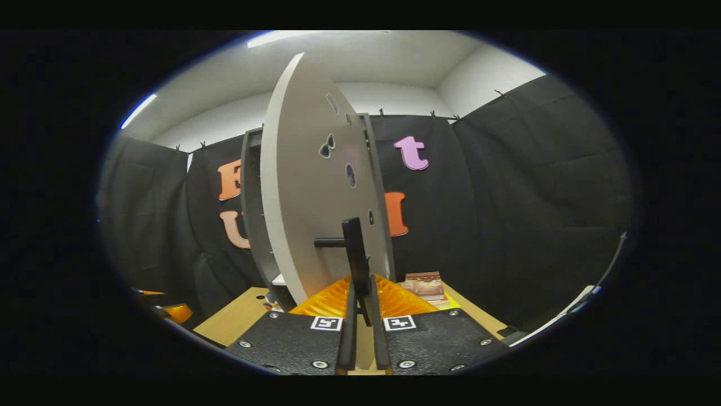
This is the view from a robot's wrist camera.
Calculate the distance from the worktop @ column 236, row 318 to point column 262, row 298. Answer in cm. Round it. Say it as you would aloud. Answer: twenty-eight centimetres
closest to cam between the worktop @ column 236, row 318 and point column 262, row 298? Answer: the worktop @ column 236, row 318
What's the depth to point column 452, row 278? Answer in cm. Round it. Say it as you would aloud. Answer: one hundred two centimetres
how far apart point column 419, row 172 and point column 501, row 226
Answer in cm. Round it. Say it as you would aloud. Answer: sixty-eight centimetres
